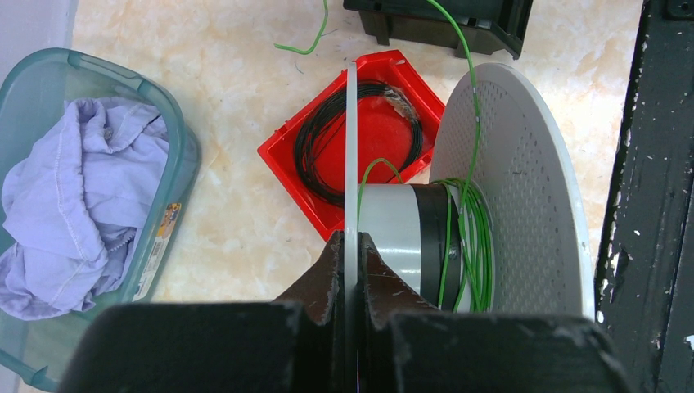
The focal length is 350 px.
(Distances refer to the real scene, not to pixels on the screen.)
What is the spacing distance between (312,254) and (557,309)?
0.337m

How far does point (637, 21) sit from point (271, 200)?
0.444 m

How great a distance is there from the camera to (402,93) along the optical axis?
378 millimetres

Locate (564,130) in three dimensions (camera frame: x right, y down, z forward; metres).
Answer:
(0.227, -0.071, 0.376)

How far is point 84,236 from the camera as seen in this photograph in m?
0.391

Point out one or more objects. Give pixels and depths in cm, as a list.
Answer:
- white perforated spool (523,188): 13.0 cm

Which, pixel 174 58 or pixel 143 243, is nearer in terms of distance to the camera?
pixel 143 243

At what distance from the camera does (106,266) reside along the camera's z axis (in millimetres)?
424

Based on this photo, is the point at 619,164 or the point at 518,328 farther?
the point at 619,164

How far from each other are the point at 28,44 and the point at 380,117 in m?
0.492

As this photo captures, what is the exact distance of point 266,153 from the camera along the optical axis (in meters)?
0.353

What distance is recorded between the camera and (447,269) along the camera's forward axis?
15.3 cm

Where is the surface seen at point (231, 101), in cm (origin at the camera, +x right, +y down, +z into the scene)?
(-15.4, -12.0, 44.6)

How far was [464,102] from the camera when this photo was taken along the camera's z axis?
185mm

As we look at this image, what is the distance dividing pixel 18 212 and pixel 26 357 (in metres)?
0.173

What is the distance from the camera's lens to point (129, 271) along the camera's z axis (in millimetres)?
370

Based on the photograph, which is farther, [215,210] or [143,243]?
[215,210]

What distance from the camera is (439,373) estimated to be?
0.030 metres
